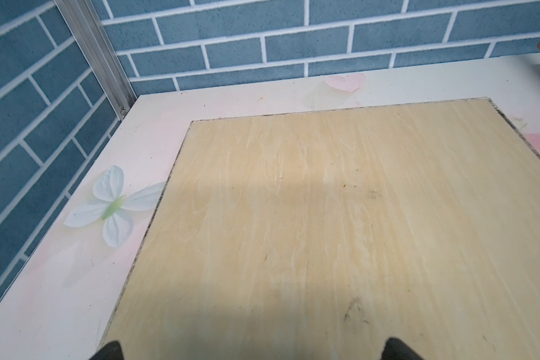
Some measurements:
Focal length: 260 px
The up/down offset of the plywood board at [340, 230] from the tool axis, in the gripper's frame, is 2.1 centimeters down.
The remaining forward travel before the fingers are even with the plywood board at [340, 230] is 9.7 centimeters.
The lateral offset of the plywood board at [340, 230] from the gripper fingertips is 6.4 centimeters to the right.
